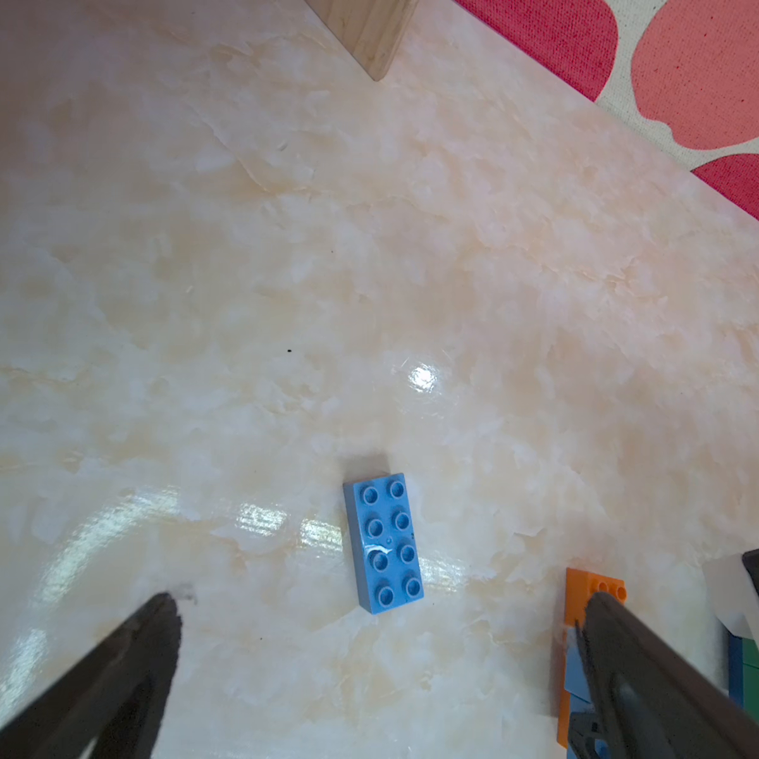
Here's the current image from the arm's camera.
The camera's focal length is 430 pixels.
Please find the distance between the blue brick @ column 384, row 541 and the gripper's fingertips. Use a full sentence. The blue brick @ column 384, row 541 sits 140 mm from the gripper's fingertips.
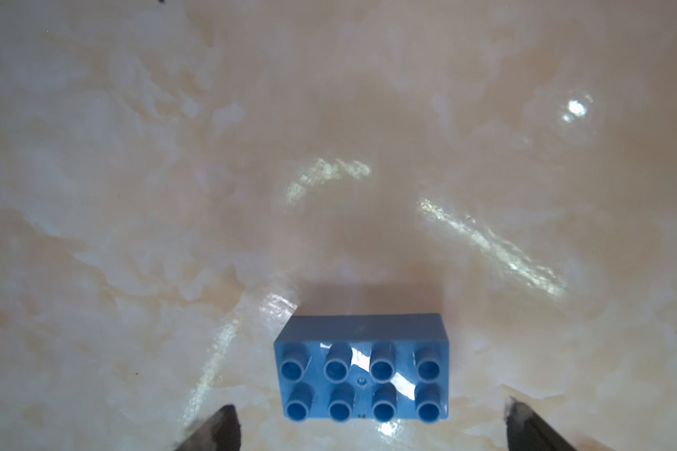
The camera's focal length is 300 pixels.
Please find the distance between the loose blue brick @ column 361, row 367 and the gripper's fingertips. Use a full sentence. The loose blue brick @ column 361, row 367 sits 18 mm from the gripper's fingertips.
